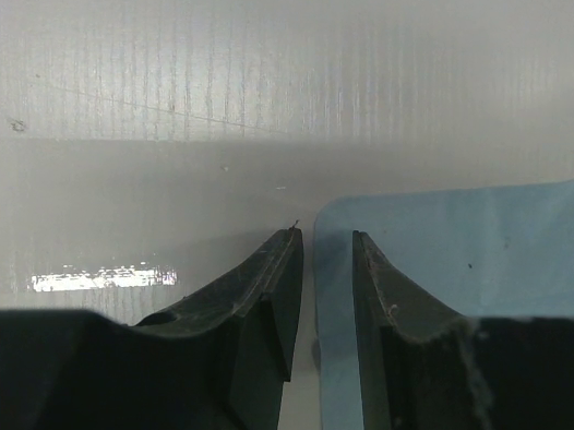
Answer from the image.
In camera coordinates, the light blue cloth at (505, 251) has a depth of 7 in.
Relative to my fingers, the light blue cloth at (505, 251) is on my right.
